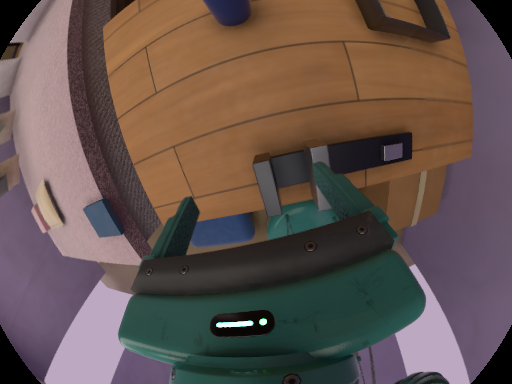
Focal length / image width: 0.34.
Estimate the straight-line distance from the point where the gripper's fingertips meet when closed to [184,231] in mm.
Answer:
68

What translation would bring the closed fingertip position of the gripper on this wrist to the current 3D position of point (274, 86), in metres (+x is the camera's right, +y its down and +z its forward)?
(0.035, -0.177, 0.105)

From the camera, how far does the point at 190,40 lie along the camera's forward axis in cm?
21.9

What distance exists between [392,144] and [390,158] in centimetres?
2.7

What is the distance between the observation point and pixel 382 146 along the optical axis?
0.255 m

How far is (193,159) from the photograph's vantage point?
12.79 inches

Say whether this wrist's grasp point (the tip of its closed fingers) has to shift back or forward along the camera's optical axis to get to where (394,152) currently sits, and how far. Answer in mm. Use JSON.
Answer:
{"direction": "forward", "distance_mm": 98}

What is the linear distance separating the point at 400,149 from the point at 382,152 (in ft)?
0.144

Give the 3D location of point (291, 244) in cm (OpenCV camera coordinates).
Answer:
(1.3, 1.9, 6.1)

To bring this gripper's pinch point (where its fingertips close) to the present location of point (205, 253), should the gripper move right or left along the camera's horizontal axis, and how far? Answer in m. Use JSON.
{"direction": "left", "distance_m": 0.018}

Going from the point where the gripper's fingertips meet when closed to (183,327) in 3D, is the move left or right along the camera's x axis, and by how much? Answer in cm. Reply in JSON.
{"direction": "left", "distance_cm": 2.0}

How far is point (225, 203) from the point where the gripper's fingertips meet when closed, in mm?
221

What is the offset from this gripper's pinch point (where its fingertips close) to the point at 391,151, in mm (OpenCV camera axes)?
(258, -74, 98)

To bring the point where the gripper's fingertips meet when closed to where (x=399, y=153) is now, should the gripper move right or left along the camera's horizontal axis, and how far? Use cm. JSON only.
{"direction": "right", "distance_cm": 28.1}

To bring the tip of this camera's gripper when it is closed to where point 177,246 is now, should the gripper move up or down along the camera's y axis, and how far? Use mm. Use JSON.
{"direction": "down", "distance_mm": 41}

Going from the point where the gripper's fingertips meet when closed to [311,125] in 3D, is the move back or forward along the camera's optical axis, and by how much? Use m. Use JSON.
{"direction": "forward", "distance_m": 0.130}

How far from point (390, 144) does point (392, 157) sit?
0.084 feet

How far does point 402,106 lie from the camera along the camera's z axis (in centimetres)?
23.8

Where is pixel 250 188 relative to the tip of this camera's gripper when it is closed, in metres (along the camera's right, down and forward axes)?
(-0.008, -0.004, 0.192)

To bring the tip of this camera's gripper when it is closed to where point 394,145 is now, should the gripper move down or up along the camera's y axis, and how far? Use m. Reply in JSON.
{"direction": "up", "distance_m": 0.085}
